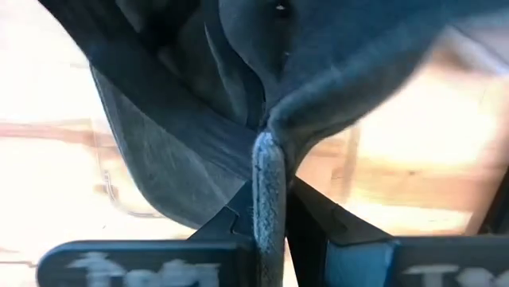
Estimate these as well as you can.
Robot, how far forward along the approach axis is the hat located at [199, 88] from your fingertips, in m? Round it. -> 0.09 m along the approach axis.
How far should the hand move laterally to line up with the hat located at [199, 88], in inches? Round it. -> 2 in left, more or less.
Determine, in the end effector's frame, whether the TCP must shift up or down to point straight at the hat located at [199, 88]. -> Shift up.
